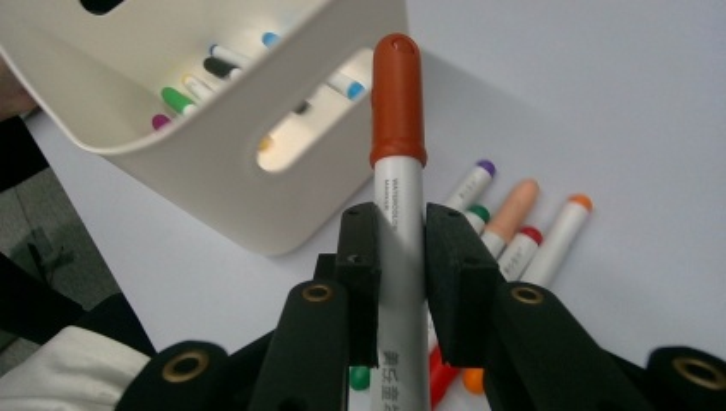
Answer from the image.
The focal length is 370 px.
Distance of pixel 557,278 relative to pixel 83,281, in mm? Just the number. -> 1383
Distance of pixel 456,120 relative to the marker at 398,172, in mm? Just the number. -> 205
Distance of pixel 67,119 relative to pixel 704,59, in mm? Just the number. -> 399
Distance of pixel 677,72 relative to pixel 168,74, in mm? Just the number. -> 431
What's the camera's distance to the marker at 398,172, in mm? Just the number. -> 103
